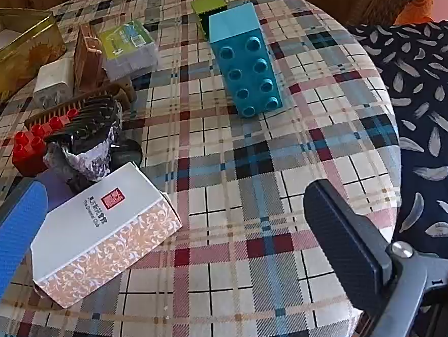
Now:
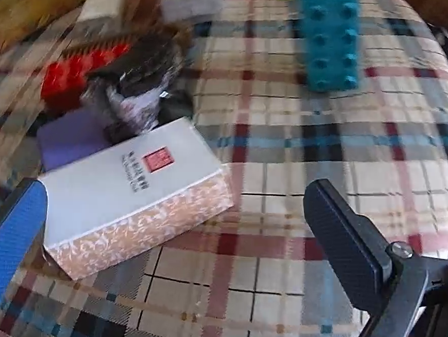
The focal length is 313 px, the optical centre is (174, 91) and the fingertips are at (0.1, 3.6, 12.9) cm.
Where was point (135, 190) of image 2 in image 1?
[97, 225]
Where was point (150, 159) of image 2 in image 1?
[106, 199]
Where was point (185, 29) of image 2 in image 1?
[125, 85]
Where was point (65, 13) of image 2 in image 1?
[22, 87]
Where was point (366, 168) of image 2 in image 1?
[295, 173]
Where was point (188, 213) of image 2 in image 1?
[144, 237]
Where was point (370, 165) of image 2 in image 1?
[298, 170]
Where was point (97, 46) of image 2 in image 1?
[53, 112]
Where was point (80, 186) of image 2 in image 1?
[54, 231]
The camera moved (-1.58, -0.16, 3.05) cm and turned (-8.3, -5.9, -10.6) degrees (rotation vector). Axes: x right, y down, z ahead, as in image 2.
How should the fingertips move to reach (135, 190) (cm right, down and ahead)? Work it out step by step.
Same point in image 1: (97, 225)
Lens distortion: too large to triangulate
Depth ≈ 11.5 cm
Right of the camera ≈ -1.5 cm
Down from the camera ≈ 3.8 cm
From the fingertips = (right, down, depth) − fingertips = (-1.5, 3.8, 11.5) − (0.1, 3.6, 12.9) = (-1.6, 0.2, -1.4) cm
If I closed now, would that point be between the fingertips? yes
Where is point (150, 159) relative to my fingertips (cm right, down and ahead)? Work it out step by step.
Same point in image 1: (106, 199)
Lens distortion: too large to triangulate
Depth ≈ 12.8 cm
Right of the camera = (x − centre x) × depth / focal length = (150 − 174) × 12.8 / 313 = -1.0 cm
Down from the camera = (y − centre y) × depth / focal length = (159 − 91) × 12.8 / 313 = 2.8 cm
From the fingertips = (right, down, depth) − fingertips = (-1.0, 2.8, 12.8) − (0.1, 3.6, 12.9) = (-1.1, -0.8, -0.1) cm
If I closed now, would that point be between the fingertips? yes
